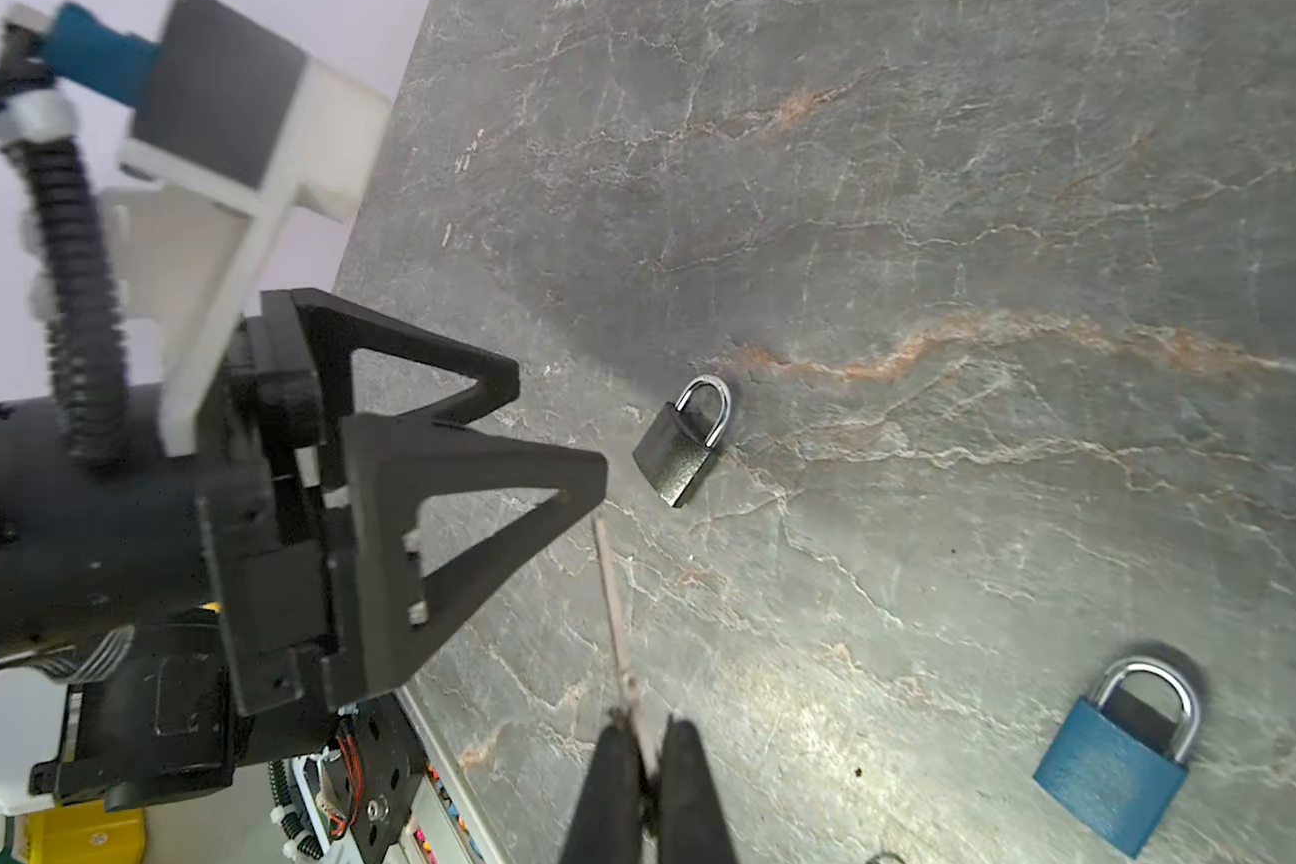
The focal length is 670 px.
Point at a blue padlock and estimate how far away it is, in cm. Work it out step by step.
Position in the image: (1107, 778)
Endpoints: (1083, 821), (1173, 667)
Apparent size = √((1173 - 1083)² + (821 - 667)²) = 178 px
Real size ≈ 4.2 cm
Depth = focal length · real size / apparent size = 670 · 4.2 / 178 = 15.8 cm
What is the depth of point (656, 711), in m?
0.27
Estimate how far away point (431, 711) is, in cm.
37.9
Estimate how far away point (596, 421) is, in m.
0.33
